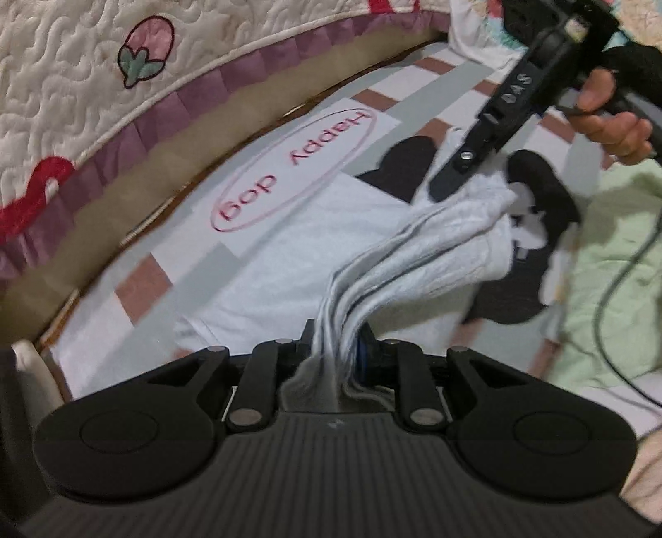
Query: What's the 3D distance the spot at (112, 319) to the spot at (193, 166) (inches)? Answer in JSON.
Result: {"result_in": 8.7}
Query: Which has the lower depth value, the spot at (112, 319) or the spot at (457, 219)? Answer in JSON.
Result: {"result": "spot at (457, 219)"}
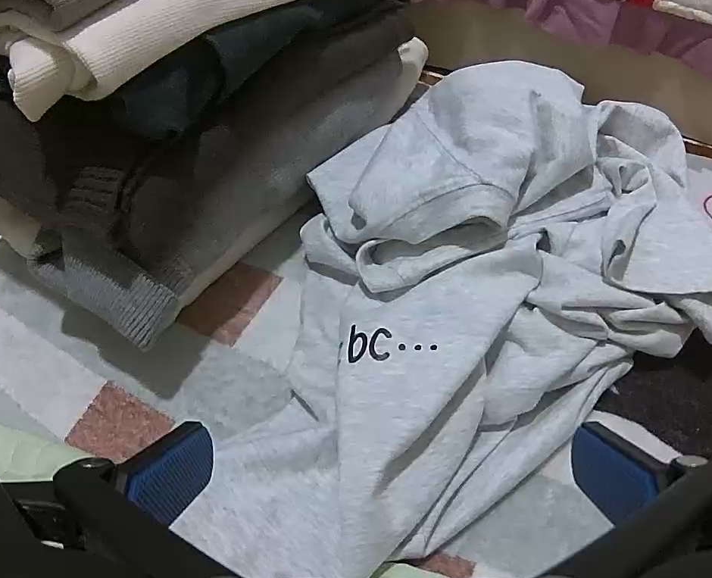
Query: What's the 3D distance the spot at (657, 60) to the spot at (644, 272) (inches)? Answer in JSON.
Result: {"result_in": 10.6}
Query: Which has the lower depth value, the spot at (644, 272) or the spot at (507, 87)? Answer in JSON.
Result: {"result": "spot at (644, 272)"}
